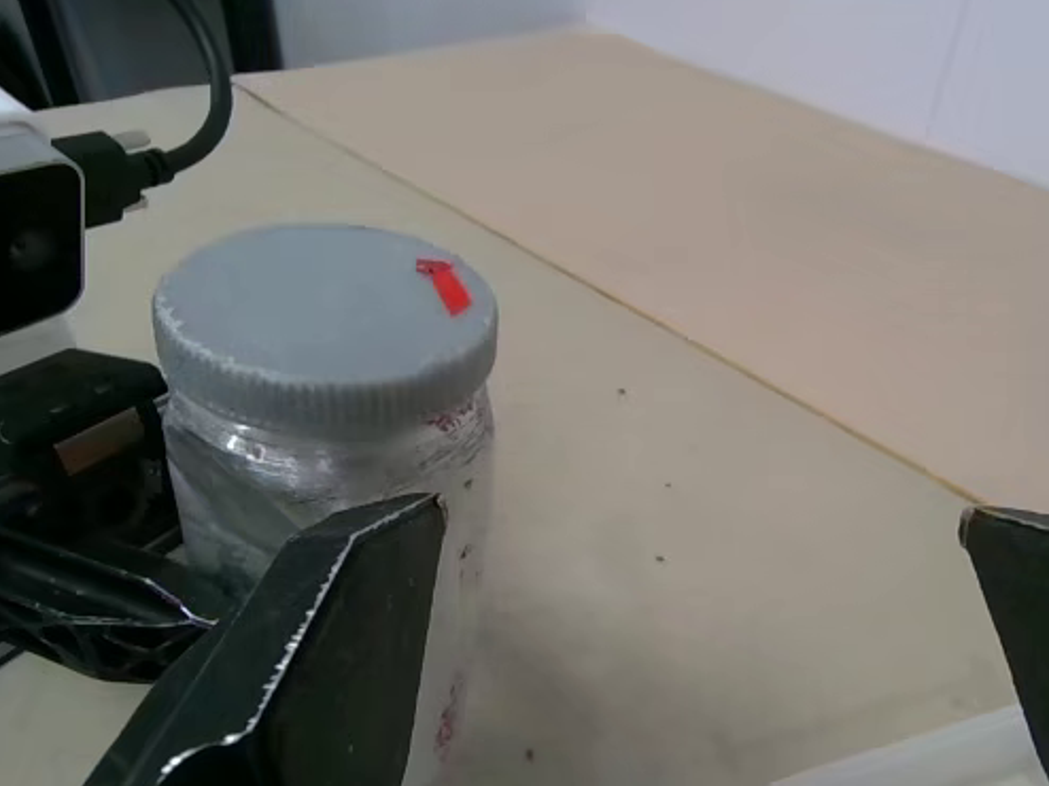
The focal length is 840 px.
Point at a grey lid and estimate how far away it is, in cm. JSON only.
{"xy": [287, 326], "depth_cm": 13.1}
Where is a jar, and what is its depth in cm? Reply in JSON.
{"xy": [325, 351], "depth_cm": 12.7}
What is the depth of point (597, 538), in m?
0.291
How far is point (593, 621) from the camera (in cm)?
26.2
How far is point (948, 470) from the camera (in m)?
0.338
